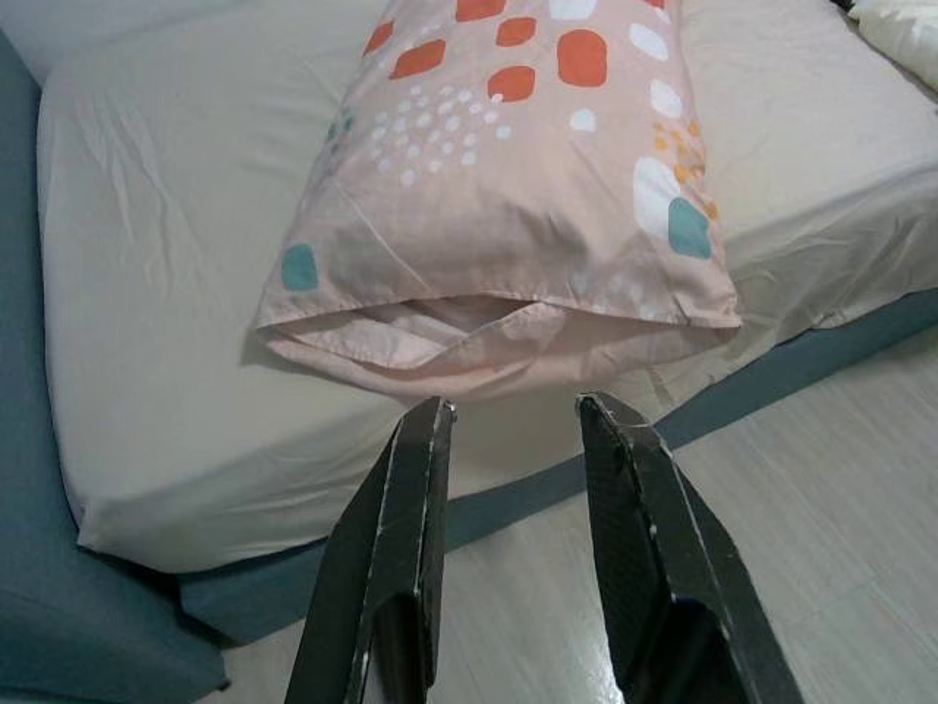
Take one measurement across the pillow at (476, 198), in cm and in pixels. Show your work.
Physical size ≈ 37.4 cm
Edge pixels: (304, 198), (708, 198)
Size in pixels = 708 - 304 = 404 px
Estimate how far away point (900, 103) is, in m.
0.72
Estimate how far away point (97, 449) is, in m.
0.53
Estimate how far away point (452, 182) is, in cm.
49.7
